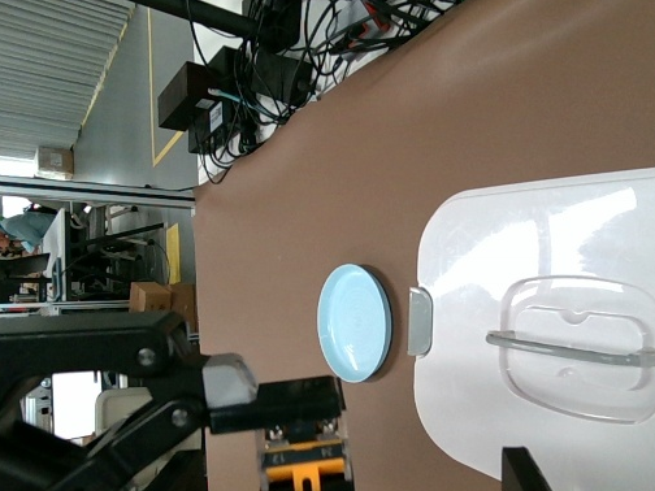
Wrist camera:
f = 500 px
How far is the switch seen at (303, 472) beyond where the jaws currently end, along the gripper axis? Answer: 3.4 cm
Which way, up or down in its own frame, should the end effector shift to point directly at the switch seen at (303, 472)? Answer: down
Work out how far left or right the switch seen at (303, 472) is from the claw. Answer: 2.2 cm left
